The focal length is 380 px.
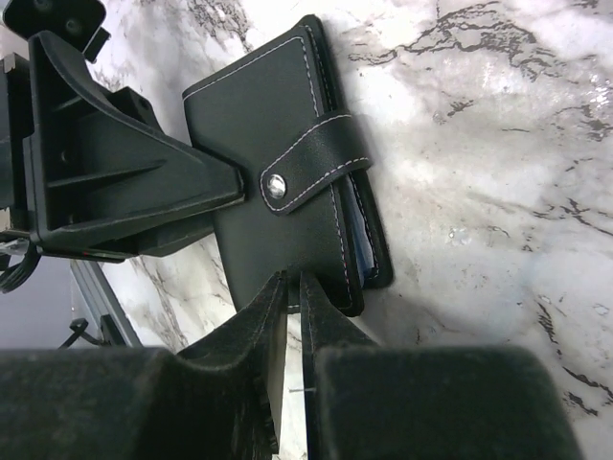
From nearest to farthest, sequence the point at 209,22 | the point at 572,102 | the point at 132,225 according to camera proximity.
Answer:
the point at 572,102, the point at 132,225, the point at 209,22

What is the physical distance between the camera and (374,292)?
14.1 centimetres

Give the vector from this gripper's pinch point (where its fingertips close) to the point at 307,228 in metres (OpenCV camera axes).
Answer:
(0.005, -0.021, -0.007)

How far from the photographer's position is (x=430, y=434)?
2.8cm

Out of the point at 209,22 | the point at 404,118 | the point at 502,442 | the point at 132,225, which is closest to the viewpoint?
the point at 502,442

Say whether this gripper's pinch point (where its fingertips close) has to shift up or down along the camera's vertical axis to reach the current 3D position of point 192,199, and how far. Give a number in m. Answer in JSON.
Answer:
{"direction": "up", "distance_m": 0.033}

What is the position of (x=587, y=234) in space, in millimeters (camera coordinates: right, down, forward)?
(67, 0, 89)

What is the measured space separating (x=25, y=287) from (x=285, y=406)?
57.2 centimetres

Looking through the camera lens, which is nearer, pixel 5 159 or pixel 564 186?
pixel 564 186

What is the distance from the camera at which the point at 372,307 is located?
143 millimetres

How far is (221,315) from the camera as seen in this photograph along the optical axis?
236mm

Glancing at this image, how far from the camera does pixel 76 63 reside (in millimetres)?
176

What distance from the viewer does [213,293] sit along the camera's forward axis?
0.790ft

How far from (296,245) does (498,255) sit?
7.2 centimetres

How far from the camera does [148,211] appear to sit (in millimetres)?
156

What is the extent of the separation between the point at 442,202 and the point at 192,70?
18.0cm

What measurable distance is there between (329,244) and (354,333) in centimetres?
5.5

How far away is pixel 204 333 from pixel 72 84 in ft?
0.555

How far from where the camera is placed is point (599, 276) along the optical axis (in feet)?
0.290

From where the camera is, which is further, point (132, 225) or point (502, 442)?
point (132, 225)

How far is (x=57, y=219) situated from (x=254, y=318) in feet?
0.365

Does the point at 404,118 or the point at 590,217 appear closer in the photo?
the point at 590,217

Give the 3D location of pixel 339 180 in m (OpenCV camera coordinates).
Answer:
(0.010, -0.018, 0.131)

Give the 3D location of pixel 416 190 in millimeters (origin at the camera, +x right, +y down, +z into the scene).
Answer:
(35, -14, 122)

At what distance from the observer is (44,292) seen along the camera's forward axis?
1.959 feet

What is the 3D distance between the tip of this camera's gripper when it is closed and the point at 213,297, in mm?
110

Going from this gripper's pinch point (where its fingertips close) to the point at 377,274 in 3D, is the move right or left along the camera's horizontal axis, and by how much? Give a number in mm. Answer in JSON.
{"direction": "right", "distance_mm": 30}
